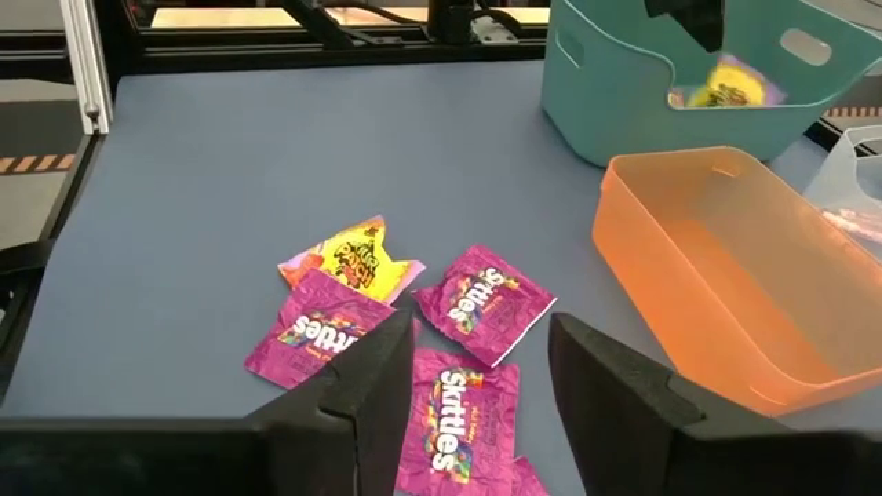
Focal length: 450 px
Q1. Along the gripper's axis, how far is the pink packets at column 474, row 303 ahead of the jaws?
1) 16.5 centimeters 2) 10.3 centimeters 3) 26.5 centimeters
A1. 1

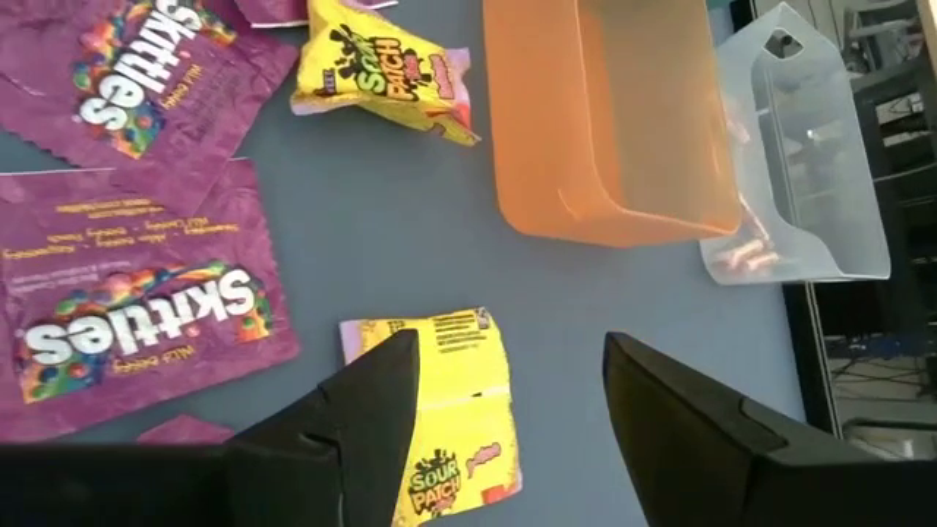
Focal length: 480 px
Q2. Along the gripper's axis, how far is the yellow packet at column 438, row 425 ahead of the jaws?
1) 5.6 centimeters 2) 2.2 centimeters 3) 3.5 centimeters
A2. 1

